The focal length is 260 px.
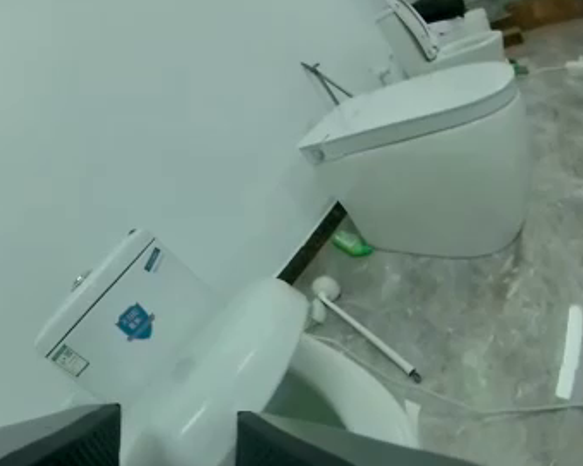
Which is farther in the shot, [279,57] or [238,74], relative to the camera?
[279,57]

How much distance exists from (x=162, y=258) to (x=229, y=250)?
52.8 centimetres

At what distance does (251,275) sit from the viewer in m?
1.05

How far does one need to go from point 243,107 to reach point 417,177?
71.1 cm

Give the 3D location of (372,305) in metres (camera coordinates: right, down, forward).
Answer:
(0.278, 0.230, 0.895)

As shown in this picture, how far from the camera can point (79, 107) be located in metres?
0.65

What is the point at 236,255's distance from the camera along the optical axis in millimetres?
1007

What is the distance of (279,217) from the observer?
1.15m

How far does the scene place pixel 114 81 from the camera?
28.82 inches

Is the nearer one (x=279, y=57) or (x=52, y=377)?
(x=52, y=377)

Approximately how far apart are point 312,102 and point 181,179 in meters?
0.82

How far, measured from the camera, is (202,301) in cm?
49.8

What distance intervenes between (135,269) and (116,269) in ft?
0.12

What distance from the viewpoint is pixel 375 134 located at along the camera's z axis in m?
0.74

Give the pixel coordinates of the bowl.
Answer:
[379, 404]

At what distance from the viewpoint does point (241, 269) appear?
40.13 inches

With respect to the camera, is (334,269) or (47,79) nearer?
(47,79)

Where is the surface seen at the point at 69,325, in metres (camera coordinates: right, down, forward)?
(-0.376, 0.155, 0.318)
